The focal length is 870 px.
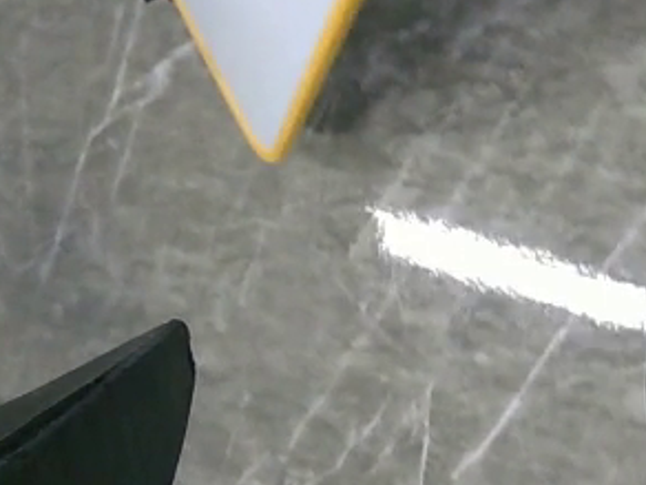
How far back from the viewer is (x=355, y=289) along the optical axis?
436mm

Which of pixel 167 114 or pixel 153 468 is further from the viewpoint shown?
pixel 167 114

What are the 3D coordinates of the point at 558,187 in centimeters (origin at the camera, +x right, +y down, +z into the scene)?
(10.2, -2.4, 36.6)

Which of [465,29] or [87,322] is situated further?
[87,322]

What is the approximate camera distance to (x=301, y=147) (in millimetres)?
440

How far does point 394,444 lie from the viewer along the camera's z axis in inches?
17.22

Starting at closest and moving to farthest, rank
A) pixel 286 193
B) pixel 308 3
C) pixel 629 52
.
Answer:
pixel 308 3 < pixel 629 52 < pixel 286 193

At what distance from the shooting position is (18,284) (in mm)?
584

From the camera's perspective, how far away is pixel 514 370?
39.2 cm

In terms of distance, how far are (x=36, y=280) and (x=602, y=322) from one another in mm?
364

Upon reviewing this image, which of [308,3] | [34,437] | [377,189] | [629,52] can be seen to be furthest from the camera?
[377,189]

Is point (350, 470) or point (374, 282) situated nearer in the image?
point (374, 282)

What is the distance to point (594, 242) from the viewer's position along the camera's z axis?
36.1cm

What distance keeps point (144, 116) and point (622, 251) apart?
0.901 ft

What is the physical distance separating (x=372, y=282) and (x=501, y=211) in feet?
0.258

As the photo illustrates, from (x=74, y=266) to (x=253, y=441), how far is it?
0.158m

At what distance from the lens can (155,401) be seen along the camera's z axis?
0.137m

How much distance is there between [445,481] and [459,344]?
2.82 inches

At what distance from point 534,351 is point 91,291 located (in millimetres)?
283

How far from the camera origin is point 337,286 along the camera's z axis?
44.1 cm

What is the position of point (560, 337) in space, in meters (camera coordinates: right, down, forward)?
(0.106, 0.042, 0.376)

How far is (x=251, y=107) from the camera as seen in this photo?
0.395m

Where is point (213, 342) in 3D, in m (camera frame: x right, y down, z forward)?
(-0.059, 0.055, 0.496)
